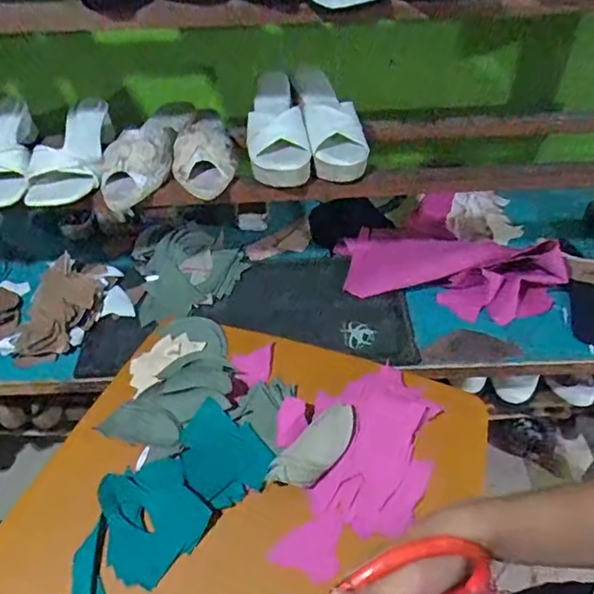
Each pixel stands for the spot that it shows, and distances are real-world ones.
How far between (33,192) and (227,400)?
1.362 feet

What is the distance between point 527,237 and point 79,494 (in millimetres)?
958

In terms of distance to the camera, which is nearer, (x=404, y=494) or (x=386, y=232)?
(x=404, y=494)

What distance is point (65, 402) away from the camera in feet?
3.53

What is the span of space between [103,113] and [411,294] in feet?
1.95

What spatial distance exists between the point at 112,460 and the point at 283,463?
8.43 inches

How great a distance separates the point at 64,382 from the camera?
2.920ft

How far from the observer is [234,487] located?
59.7 cm

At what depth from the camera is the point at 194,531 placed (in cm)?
57.2

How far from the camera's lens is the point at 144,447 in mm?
650

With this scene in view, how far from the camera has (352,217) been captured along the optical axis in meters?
1.15

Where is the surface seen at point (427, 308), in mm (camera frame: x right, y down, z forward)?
(232, 20, 951)

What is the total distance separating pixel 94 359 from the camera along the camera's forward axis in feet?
2.94

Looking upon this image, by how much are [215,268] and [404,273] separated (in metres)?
0.35

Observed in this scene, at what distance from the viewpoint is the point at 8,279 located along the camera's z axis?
3.432 ft

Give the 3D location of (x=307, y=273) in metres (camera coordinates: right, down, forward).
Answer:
(0.020, -0.044, 1.021)

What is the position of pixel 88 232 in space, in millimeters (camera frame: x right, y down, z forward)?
(-429, -133, 1107)

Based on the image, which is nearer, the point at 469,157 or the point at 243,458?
the point at 243,458

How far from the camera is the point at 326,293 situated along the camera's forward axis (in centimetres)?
98.8

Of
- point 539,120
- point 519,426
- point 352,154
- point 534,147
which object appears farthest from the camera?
point 519,426

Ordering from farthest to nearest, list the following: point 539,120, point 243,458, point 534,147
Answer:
point 534,147
point 539,120
point 243,458

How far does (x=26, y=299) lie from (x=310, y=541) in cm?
75.3
